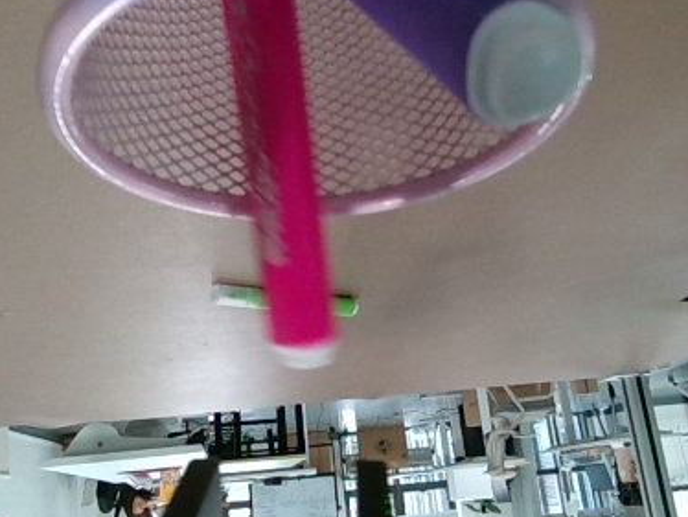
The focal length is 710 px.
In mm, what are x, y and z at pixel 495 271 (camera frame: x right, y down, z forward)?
(119, 10, 560)

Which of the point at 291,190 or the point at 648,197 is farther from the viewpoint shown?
the point at 648,197

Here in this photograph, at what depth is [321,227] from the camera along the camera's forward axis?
0.383ft

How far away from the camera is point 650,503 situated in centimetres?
136.1

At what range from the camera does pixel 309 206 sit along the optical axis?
4.54 inches

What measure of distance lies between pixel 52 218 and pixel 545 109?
345 mm

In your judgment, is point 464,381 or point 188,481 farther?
point 464,381

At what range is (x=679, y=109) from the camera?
332mm

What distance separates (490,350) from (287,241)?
0.807 metres

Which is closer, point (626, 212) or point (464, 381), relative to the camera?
point (626, 212)

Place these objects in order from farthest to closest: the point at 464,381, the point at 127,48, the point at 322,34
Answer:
the point at 464,381
the point at 322,34
the point at 127,48

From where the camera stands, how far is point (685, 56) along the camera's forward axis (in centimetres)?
28.9

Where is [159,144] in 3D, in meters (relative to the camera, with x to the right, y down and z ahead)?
(-0.036, -0.023, 0.139)

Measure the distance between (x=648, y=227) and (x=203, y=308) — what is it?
0.348 meters

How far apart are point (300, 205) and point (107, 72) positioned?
4.3 centimetres

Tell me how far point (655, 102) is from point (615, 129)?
0.087 feet

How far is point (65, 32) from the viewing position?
93mm

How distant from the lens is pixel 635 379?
56.32 inches

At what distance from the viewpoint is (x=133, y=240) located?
43.0 centimetres

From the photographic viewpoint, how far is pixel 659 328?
2.805 feet

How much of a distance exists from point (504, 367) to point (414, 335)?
1.014ft

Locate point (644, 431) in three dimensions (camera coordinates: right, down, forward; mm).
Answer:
(593, 341, 1408)

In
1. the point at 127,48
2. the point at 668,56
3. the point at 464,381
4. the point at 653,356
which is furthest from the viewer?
the point at 464,381
